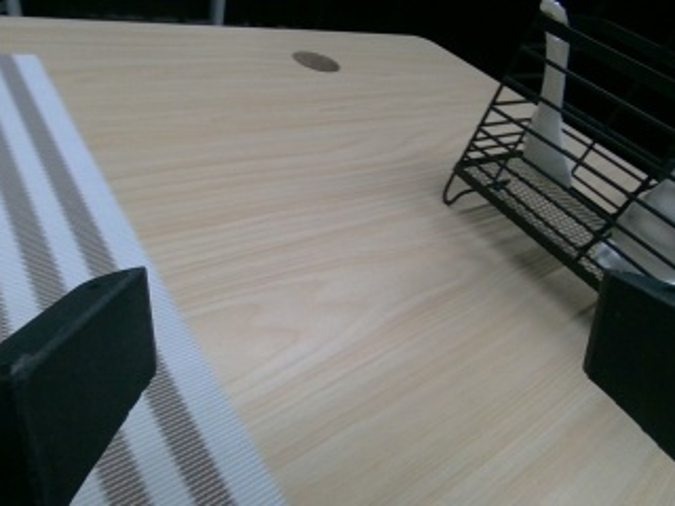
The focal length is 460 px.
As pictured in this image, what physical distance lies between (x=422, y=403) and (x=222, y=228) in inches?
5.29

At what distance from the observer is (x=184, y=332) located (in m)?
0.192

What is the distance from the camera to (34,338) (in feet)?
0.200

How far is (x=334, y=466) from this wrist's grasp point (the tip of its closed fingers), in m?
0.092

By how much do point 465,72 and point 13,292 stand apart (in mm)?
539

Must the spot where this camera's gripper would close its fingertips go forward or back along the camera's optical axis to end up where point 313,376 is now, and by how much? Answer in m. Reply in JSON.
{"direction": "forward", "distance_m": 0.081}

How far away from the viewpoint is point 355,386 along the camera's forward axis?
0.196 m

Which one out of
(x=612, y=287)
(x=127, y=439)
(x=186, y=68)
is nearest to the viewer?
(x=612, y=287)

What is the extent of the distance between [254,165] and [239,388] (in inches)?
6.37

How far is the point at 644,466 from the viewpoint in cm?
20.6

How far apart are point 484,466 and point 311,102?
30.9 centimetres

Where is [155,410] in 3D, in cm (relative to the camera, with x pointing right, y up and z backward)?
(-6.7, -5.7, -16.5)

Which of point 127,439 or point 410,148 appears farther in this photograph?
point 410,148

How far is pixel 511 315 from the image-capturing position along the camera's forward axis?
25.7 centimetres

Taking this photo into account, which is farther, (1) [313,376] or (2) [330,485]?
(1) [313,376]

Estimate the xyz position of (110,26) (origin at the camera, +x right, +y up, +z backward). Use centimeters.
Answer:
(-20.2, 20.2, -39.8)

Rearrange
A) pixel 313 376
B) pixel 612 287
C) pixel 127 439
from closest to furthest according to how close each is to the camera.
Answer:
pixel 612 287, pixel 127 439, pixel 313 376

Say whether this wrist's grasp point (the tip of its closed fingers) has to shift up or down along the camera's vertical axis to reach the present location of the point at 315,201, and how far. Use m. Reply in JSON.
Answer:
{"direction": "up", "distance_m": 0.039}

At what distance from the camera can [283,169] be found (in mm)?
303

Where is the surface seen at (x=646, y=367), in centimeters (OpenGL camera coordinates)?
(5.2, -1.9, -7.8)

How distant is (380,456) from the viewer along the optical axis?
0.577 ft

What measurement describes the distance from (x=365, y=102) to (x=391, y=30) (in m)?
1.318

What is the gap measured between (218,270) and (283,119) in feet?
0.572

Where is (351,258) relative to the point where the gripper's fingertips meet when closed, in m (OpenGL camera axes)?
(0.000, 0.004, -0.143)

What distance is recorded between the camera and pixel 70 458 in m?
0.063

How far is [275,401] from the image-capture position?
7.11 inches

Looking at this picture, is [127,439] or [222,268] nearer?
[127,439]
